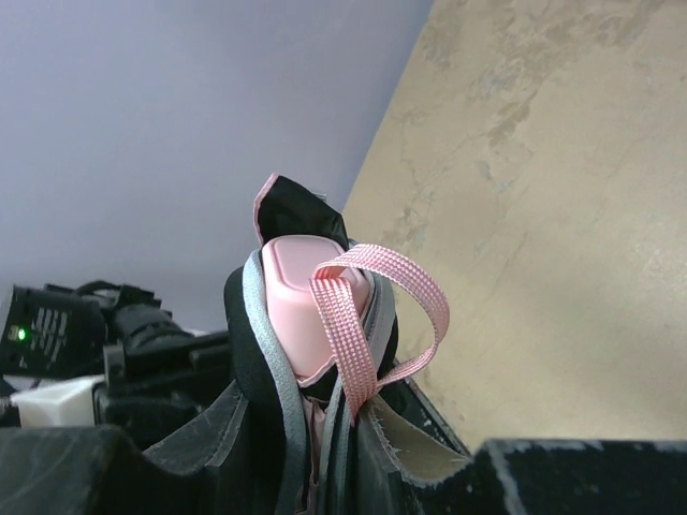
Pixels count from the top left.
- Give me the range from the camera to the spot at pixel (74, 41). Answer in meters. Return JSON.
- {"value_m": 0.609}
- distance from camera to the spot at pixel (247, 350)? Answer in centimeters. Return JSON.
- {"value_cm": 11.9}
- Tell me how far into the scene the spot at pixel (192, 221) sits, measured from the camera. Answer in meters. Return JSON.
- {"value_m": 0.772}
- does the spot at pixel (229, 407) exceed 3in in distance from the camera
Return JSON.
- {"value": true}
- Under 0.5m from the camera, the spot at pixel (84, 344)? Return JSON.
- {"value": true}
